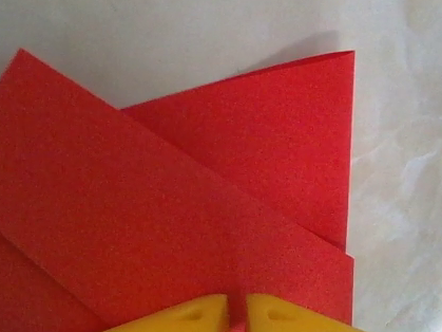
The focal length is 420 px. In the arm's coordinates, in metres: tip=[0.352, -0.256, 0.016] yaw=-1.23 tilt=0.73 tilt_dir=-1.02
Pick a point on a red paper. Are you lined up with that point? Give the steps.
Red paper: at (153, 189)
Going straight down, the gripper lands at: (234, 312)
Error right in the image: about -0.018 m
Error up in the image: about 0.034 m
Image right, in the arm's axes = (cos(yaw), sin(yaw)) = (cos(-1.23), sin(-1.23)) = (0.334, -0.942)
Image up, in the arm's axes = (-sin(yaw), cos(yaw)) = (0.942, 0.334)
Move = error right * image right + error up * image up = -0.018 * (0.334, -0.942) + 0.034 * (0.942, 0.334) = (0.026, 0.028) m
New position = tip + move = (0.352, -0.256) + (0.026, 0.028) = (0.378, -0.228) m
Length of the move = sqrt(0.026^2 + 0.028^2) = 0.038 m
Lined up (within 0.02 m)? 0.038 >= 0.02, so no
